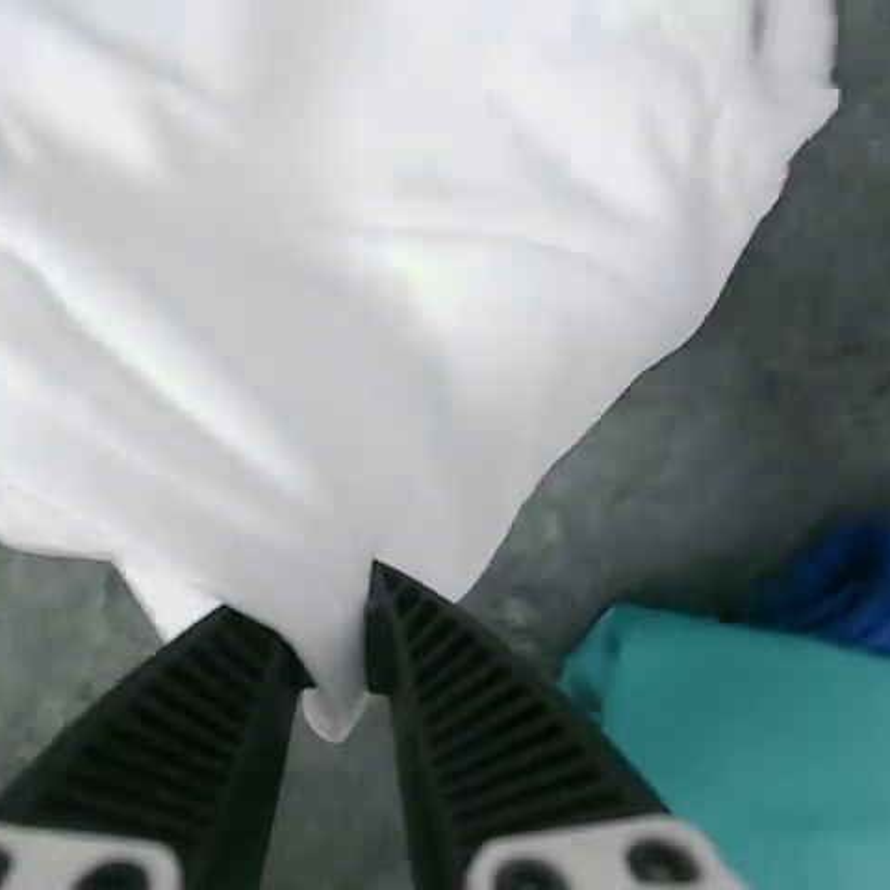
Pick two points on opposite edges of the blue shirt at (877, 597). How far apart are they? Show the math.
Actual size: about 3.3 cm
Opposite edges: (871, 652), (886, 521)
Apparent size = sqrt((886 - 871)^2 + (652 - 521)^2) = 132 px
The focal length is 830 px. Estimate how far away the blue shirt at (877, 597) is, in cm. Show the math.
Depth = focal length * actual size / apparent size = 830 * 3.3 / 132 = 20.8 cm
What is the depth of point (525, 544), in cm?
24.0
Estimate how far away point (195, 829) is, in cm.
8.0
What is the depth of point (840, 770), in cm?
22.0
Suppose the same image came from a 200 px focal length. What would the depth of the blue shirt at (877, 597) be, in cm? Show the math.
Depth = focal length * actual size / apparent size = 200 * 3.3 / 132 = 5.0 cm
